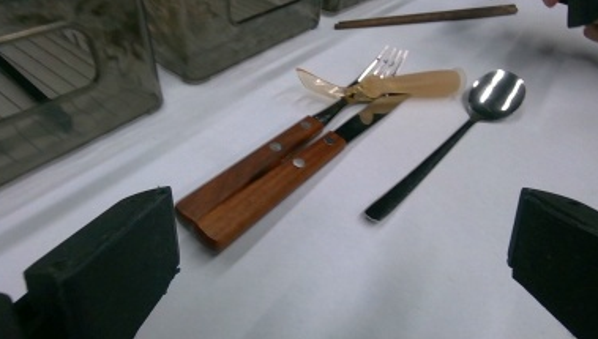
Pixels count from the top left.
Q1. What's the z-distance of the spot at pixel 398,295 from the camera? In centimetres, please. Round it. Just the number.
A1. 15

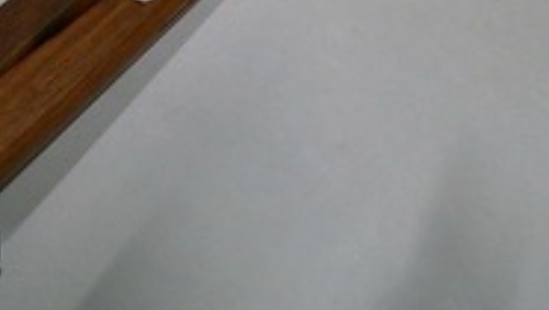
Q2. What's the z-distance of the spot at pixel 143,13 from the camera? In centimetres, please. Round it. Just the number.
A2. 14

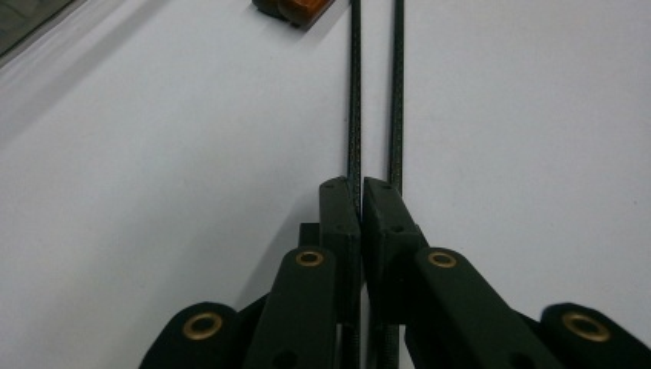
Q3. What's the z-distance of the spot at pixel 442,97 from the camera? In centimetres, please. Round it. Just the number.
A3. 14

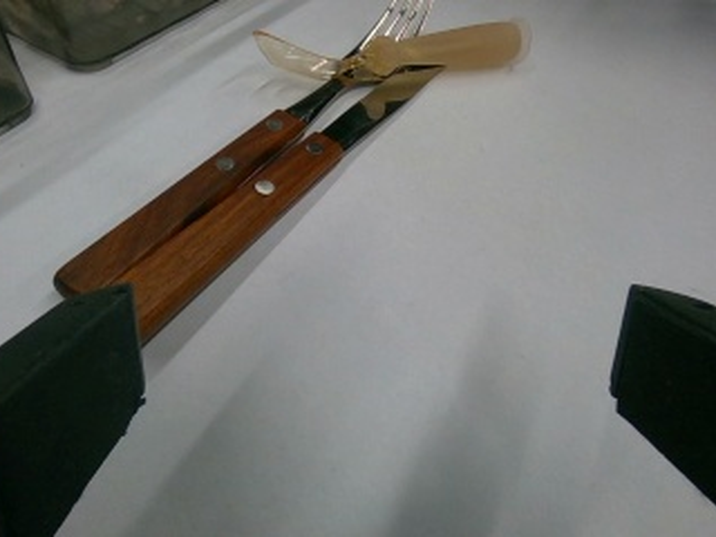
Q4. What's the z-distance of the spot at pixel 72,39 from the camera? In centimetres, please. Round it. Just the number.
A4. 18

